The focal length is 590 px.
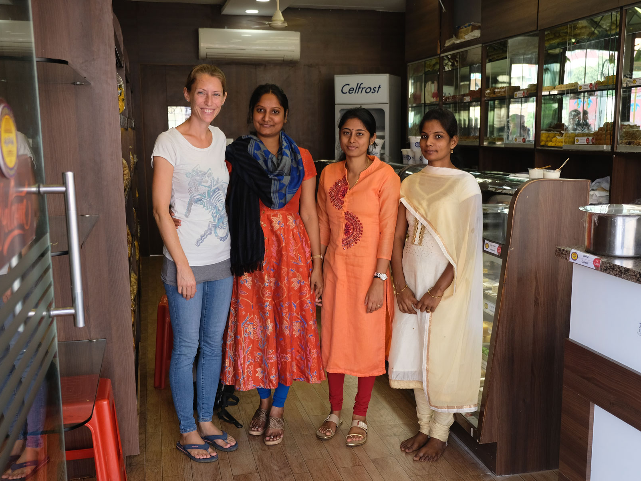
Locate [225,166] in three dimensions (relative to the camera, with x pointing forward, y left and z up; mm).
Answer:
(2422, 390, 303)

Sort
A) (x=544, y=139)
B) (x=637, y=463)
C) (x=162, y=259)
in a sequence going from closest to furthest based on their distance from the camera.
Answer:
(x=637, y=463), (x=544, y=139), (x=162, y=259)

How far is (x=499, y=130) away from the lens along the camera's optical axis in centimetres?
469

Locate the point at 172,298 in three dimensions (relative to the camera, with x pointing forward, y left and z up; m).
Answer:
(2.39, 0.60, -0.23)

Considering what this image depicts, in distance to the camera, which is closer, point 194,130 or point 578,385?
point 578,385

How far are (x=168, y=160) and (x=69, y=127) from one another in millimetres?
423

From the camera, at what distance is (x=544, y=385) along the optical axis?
7.84ft

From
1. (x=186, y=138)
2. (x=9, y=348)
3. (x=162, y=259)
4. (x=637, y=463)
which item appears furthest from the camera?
(x=162, y=259)

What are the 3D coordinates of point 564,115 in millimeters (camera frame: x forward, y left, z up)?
(3934, -1623, 830)

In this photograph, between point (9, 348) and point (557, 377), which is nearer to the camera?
point (9, 348)

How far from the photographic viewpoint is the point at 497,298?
2302 millimetres

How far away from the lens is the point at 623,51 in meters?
3.34

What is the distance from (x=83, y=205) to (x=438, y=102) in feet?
13.2

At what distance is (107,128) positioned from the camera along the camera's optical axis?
2.32 meters

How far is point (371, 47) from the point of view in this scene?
23.3 ft

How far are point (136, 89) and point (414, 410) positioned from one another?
5.01 m

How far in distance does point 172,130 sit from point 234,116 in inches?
184

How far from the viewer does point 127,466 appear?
2491 mm

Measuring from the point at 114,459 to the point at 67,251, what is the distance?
1.11 m

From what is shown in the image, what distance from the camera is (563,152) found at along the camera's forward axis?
13.2ft

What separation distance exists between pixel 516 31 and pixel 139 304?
3475mm

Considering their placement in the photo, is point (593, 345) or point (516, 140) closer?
point (593, 345)

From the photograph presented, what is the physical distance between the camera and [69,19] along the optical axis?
7.26ft
